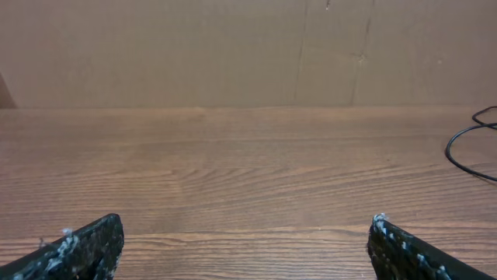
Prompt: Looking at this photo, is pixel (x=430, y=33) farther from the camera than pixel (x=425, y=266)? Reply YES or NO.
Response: YES.

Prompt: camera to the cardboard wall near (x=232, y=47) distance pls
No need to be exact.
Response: The camera is 56cm from the cardboard wall near (x=232, y=47).

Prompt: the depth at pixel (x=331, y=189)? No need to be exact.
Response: That's 36cm.

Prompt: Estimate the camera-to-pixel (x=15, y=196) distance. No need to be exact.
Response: Close to 34cm.

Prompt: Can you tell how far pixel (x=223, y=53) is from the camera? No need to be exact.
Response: About 56cm.

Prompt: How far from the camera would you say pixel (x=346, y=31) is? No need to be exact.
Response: It's 56cm away.

